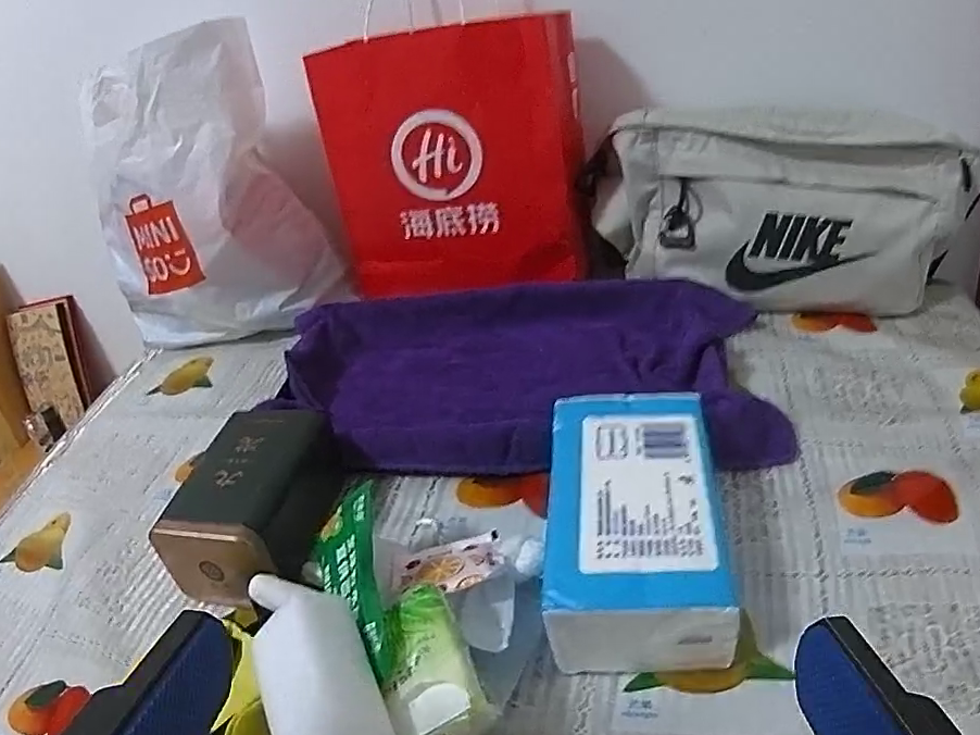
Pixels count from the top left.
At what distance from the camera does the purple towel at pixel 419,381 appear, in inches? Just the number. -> 21.6
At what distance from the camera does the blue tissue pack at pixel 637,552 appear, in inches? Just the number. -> 11.9
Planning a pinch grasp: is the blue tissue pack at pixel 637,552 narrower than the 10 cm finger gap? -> Yes.
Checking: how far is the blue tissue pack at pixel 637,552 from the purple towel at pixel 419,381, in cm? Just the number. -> 29.6
